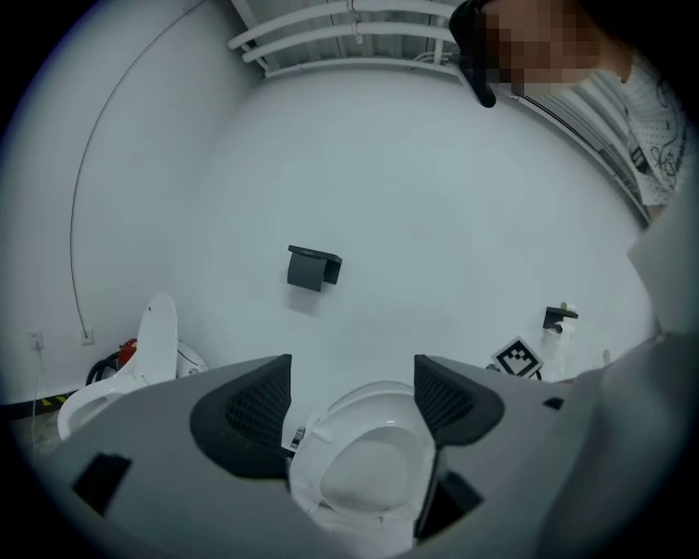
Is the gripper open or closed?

Open

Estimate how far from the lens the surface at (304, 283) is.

Approx. 53.0 centimeters

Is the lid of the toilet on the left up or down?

Up

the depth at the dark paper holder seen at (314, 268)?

Approx. 52.0 centimeters

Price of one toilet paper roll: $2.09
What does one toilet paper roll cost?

One toilet paper roll costs $2.09.

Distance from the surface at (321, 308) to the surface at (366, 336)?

Approx. 19.9 centimeters

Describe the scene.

A gripper with dark, textured fingertips faces a white toilet in a room with plain white walls. A dark holder is mounted on the wall, another white toilet stands on the left, and a black-and-white square marker is on the right. Part of a person is visible at the top right, below white pipes near the ceiling.

